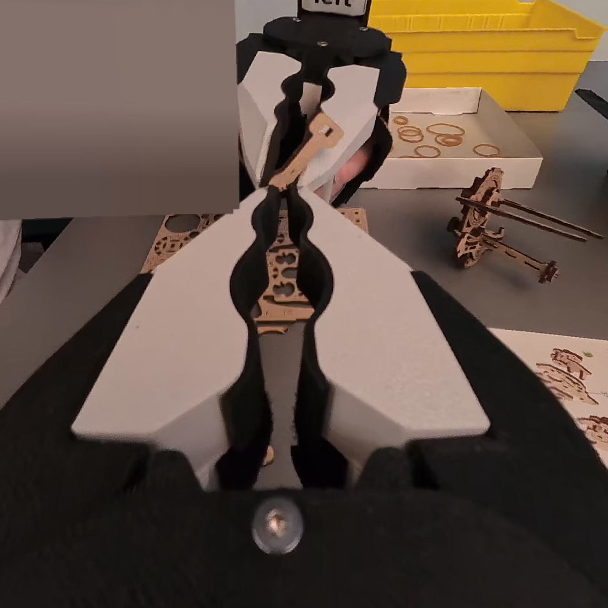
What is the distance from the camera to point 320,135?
15.5cm

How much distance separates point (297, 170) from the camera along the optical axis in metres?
0.151

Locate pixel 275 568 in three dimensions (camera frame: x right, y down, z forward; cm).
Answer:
(-0.3, 2.8, 5.3)

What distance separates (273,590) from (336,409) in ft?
0.088

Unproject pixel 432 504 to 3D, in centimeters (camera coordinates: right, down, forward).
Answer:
(1.5, 2.3, 5.8)

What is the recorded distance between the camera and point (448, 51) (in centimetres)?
47.4

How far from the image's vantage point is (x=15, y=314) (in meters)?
0.304

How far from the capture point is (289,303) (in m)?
0.313

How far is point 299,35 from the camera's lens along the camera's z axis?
21.5cm

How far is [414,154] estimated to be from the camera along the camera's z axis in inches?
18.06

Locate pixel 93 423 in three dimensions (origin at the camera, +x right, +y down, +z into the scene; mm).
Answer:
(-32, 17, 68)

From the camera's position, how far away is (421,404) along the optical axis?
7.3 cm

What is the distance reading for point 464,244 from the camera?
309 mm
